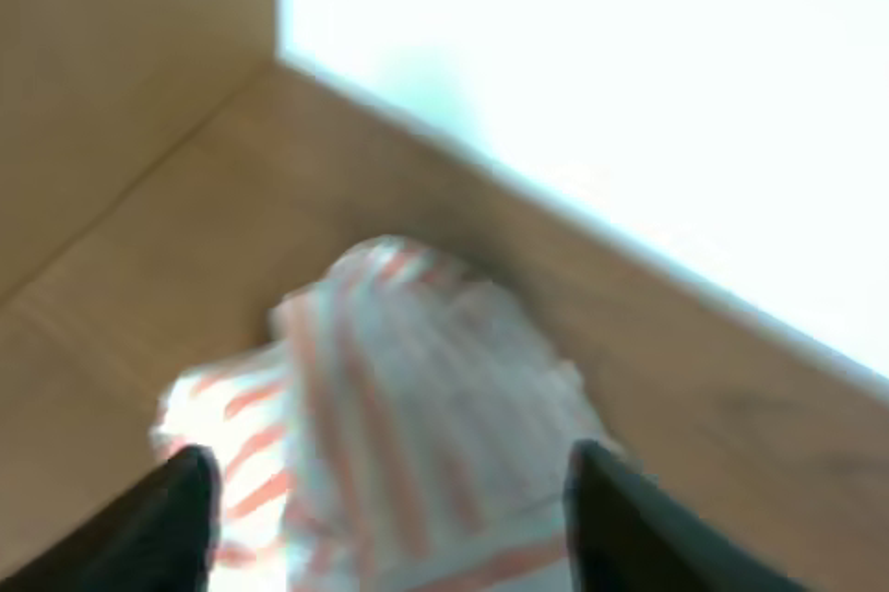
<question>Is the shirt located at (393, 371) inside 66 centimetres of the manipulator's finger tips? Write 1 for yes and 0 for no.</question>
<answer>1</answer>
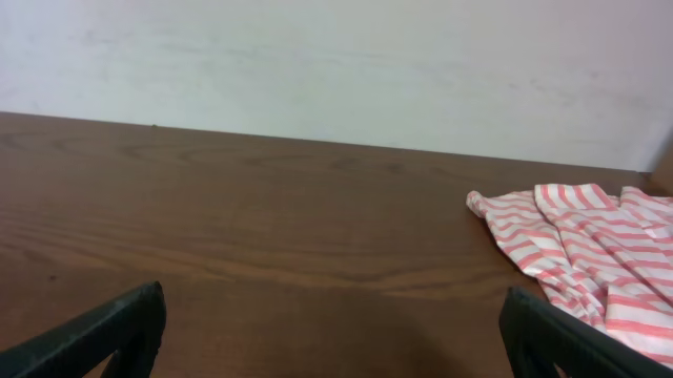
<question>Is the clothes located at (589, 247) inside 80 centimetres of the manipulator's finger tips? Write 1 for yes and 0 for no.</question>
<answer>1</answer>
